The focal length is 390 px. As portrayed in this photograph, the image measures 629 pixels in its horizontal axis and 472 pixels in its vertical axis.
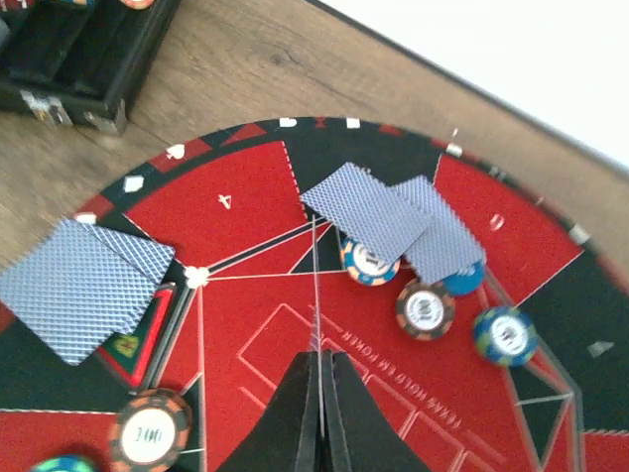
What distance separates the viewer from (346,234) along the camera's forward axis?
29.4 centimetres

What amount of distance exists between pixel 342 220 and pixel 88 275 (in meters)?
0.172

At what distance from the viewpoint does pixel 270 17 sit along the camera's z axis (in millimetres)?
388

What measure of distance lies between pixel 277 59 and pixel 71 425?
1.079 feet

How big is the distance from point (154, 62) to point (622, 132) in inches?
17.08

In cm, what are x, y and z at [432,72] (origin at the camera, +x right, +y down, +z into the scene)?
(11.9, -16.5, 39.0)

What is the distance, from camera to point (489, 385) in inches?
10.30

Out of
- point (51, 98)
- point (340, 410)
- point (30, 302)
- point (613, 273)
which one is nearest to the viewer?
point (340, 410)

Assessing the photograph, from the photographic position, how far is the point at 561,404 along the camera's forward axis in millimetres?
263

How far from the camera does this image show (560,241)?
322 millimetres

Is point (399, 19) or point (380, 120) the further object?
point (399, 19)

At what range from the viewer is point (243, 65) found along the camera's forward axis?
35.4 centimetres

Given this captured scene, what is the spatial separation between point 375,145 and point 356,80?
0.258 feet

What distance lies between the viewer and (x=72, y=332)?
0.223 meters

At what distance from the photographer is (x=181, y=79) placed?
336 millimetres

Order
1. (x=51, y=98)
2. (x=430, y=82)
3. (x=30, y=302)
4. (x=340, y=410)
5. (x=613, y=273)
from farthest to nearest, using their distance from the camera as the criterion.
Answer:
(x=430, y=82) > (x=613, y=273) > (x=51, y=98) > (x=30, y=302) > (x=340, y=410)

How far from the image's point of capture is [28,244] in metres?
0.257

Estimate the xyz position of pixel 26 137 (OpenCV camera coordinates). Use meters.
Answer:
(-0.219, -0.075, 0.290)

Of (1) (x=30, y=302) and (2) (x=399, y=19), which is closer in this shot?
(1) (x=30, y=302)

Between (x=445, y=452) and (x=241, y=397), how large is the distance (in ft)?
0.433

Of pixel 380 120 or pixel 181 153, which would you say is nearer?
pixel 181 153

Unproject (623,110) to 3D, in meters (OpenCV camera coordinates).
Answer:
(0.278, -0.113, 0.344)

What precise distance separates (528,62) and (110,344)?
1.352 ft
